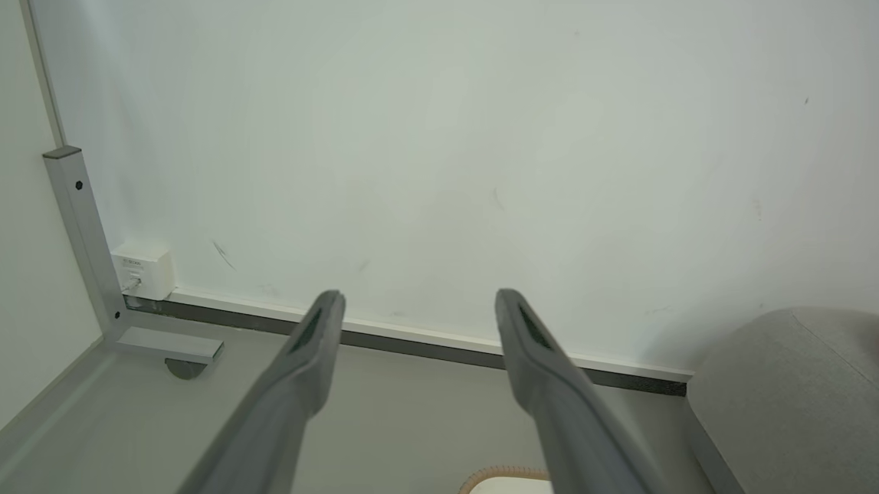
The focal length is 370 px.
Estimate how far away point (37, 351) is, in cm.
47.5
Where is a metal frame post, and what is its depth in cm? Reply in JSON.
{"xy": [75, 224], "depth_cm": 49.0}
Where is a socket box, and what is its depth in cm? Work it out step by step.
Pixel: (142, 270)
Endpoints: (143, 245), (143, 298)
Size in the image = 298 − 245 = 53 px
True size ≈ 10.0 cm
Depth = focal length × true size / size in the image = 370 × 10.0 / 53 = 69.8 cm
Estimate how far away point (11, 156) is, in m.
0.402
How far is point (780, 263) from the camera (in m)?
0.635
